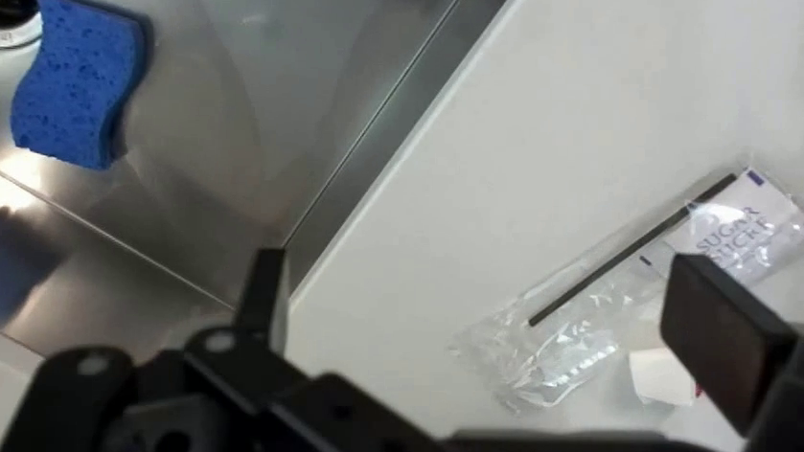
(1) I'm curious how wide the blue sponge is.
Solution: about 7.4 centimeters
(2) What depth does the camera see the blue sponge at?
Solution: about 48.7 centimeters
(3) What's your best estimate of how long the blue sponge is?
Solution: about 11.7 centimeters
